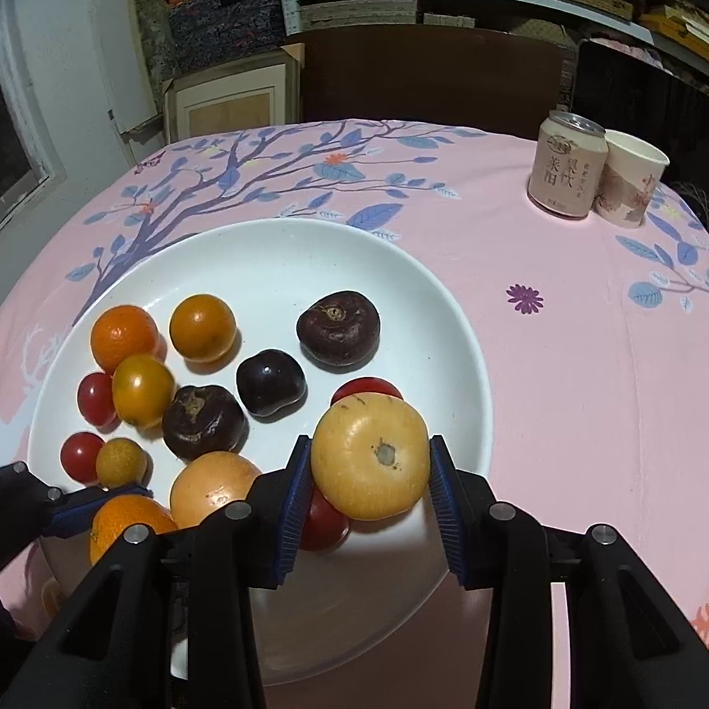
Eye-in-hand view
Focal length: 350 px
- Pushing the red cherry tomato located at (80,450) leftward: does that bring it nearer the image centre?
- No
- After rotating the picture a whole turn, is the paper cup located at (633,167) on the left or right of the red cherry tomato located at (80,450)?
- Right
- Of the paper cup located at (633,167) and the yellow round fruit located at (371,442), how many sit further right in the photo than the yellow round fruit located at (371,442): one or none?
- One
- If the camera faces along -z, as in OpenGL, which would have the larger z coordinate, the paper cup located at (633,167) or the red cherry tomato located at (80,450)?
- The red cherry tomato
